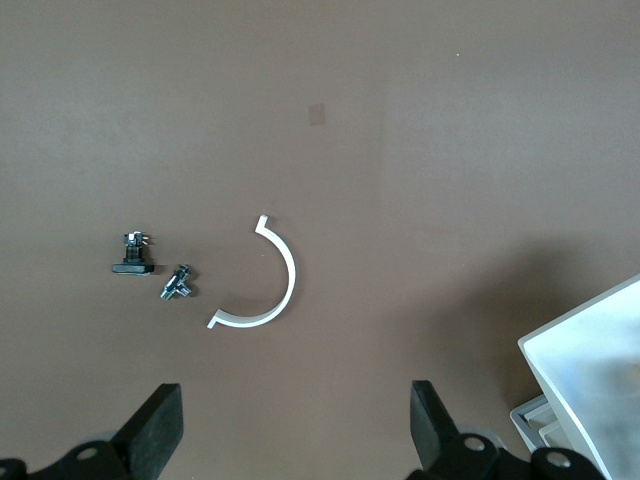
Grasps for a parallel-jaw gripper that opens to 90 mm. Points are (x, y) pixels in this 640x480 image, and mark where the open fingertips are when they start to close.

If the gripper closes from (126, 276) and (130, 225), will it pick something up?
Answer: Yes

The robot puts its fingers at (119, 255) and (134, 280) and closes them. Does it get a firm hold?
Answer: Yes

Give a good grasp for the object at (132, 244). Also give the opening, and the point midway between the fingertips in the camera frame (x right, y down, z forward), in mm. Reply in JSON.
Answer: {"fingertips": [[121, 246], [160, 264]], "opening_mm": 65, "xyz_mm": [-279, 17, 592]}

